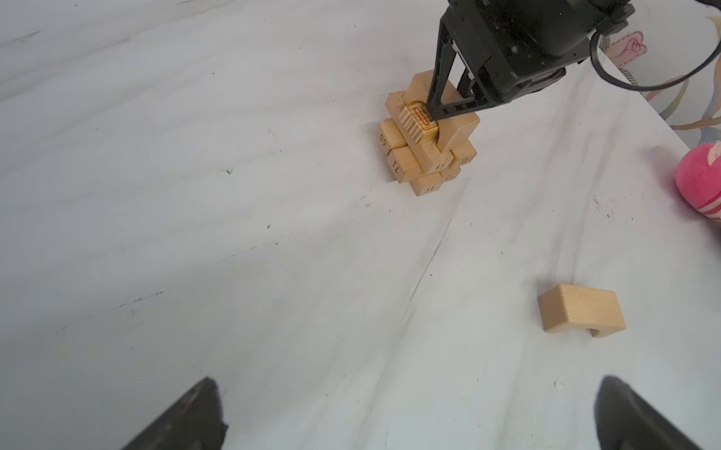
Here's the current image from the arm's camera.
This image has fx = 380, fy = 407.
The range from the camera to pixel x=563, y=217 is 37.4 centimetres.
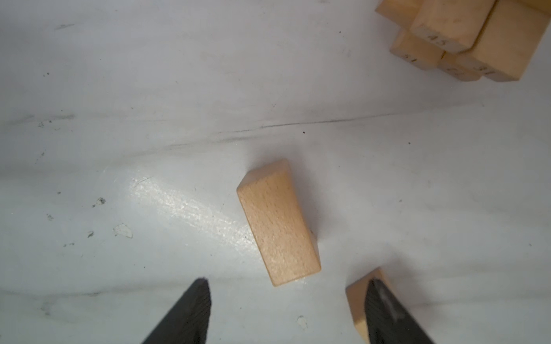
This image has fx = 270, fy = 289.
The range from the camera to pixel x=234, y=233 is 18.7 centimetres.
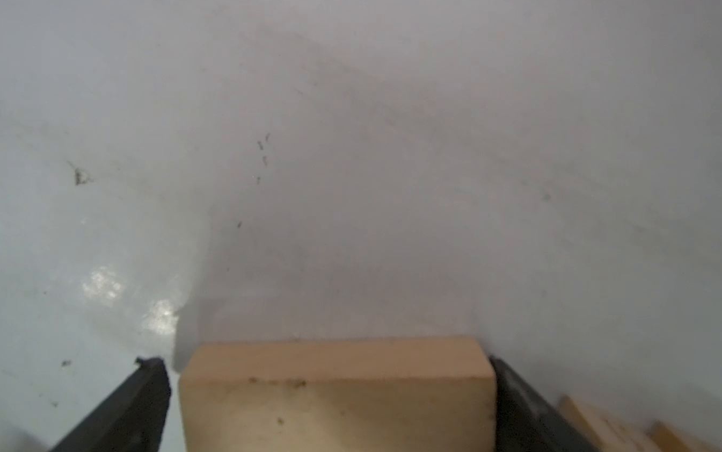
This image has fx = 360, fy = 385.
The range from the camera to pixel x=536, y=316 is 10.3 centimetres.
